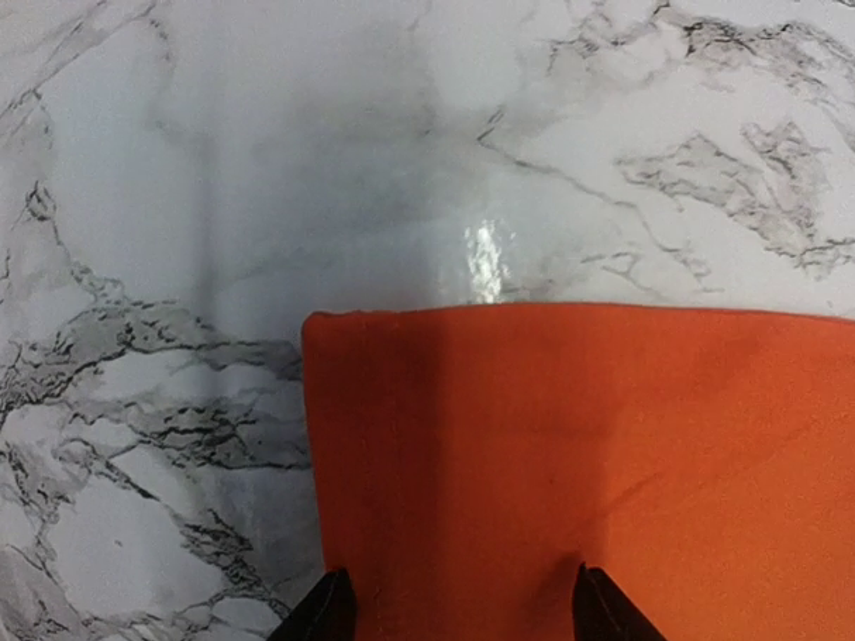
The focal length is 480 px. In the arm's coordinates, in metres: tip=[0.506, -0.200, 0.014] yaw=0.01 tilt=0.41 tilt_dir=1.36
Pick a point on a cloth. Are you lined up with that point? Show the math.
Cloth: at (706, 454)
Where the gripper would land: (462, 584)
Gap right in the picture ~ 0.057 m
Gap up in the picture ~ 0.027 m
Picture right, in the arm's axes = (cos(yaw), sin(yaw)) = (cos(0.01), sin(0.01)) = (1.000, 0.010)
Picture up, in the arm's axes = (-sin(yaw), cos(yaw)) = (-0.010, 1.000)
Move = gap right * picture right + gap up * picture up = 0.057 * (1.000, 0.010) + 0.027 * (-0.010, 1.000) = (0.057, 0.028) m
Target = tip + move = (0.506, -0.200) + (0.057, 0.028) = (0.563, -0.172) m
Length of the move = sqrt(0.057**2 + 0.028**2) = 0.064 m
Lined up (within 0.02 m)? 0.064 >= 0.02, so no
